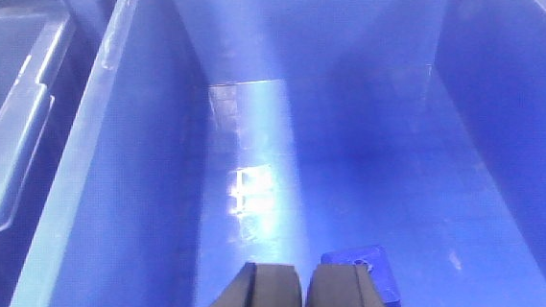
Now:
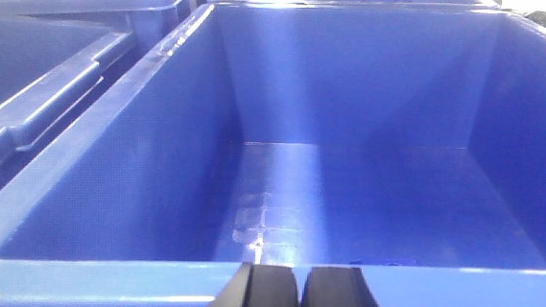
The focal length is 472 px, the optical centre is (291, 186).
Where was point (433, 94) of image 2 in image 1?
[395, 15]
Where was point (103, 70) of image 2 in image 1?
[51, 86]
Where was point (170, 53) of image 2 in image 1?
[116, 62]
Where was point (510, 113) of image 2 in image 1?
[472, 40]
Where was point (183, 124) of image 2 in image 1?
[146, 123]
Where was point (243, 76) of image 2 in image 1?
[195, 20]
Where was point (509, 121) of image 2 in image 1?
[471, 48]
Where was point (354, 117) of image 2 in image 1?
[317, 48]
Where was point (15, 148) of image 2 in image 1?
out of view
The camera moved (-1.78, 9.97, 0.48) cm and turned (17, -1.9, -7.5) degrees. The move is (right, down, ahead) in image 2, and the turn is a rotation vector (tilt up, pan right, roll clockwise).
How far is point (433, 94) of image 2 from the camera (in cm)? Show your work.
Same point in image 1: (395, 15)
Lens distortion: small
Without the rotation = (395, 15) rotated by (-17, 1.9, 7.5) degrees = (417, 176)
Disparity in y = 176 - 94 = 82 px
Pixels from centre = 176 - 186 = -10 px
Depth = (focal length · move down - pixels from centre · move ahead) / disparity = (472 · 9.97 - (-10) · 0.48) / 82 = (4705.84 - (-4.8)) / 82 = 4710.64 / 82 = 57.4 cm
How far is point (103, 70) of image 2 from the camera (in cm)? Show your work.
Same point in image 1: (51, 86)
Lens distortion: small
Without the rotation = (51, 86) rotated by (-17, 1.9, 7.5) degrees = (82, 200)
Disparity in y = 200 - 70 = 130 px
Pixels from centre = 200 - 186 = 14 px
Depth = (focal length · move down - pixels from centre · move ahead) / disparity = (472 · 9.97 - 14 · 0.48) / 130 = (4705.84 - 6.72) / 130 = 4699.12 / 130 = 36.1 cm
